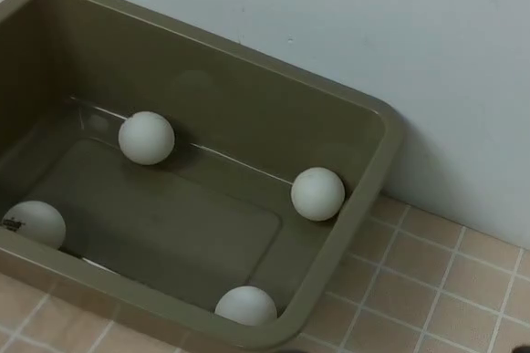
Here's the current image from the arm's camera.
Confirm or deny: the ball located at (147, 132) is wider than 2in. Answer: No
